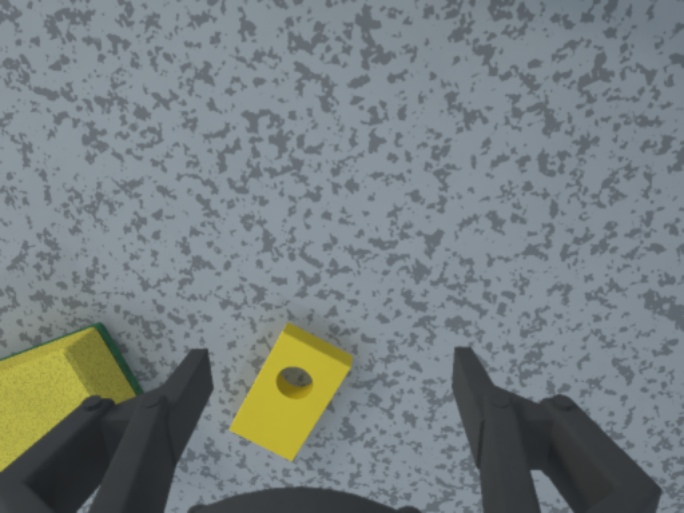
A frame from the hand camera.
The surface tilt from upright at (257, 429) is 90 deg.
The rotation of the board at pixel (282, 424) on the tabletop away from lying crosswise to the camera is 62 deg.
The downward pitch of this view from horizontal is 71 deg.
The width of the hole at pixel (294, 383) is 0.8 inches.
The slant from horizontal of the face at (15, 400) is 0 deg.
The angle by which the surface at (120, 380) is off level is 87 deg.
